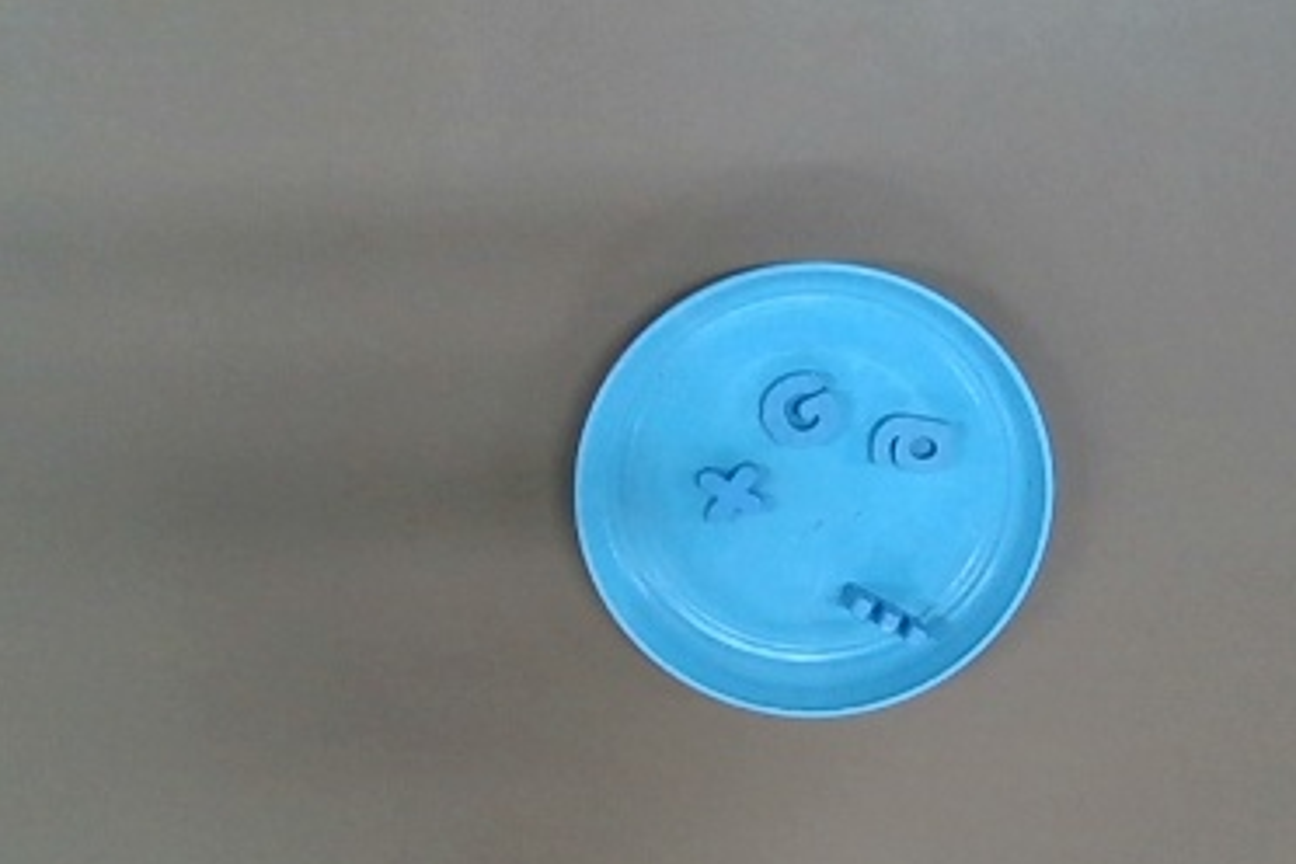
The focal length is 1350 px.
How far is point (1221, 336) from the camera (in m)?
0.565
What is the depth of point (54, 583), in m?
0.588
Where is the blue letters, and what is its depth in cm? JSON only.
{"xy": [799, 409], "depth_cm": 56.3}
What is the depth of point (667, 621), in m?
0.581
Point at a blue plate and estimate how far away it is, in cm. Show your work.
Location: (823, 607)
Edge pixels: (573, 489), (1053, 489)
Apparent size = 1053 − 573 = 480 px
Real size ≈ 19.9 cm
Distance = focal length × real size / apparent size = 1350 × 19.9 / 480 = 56.0 cm
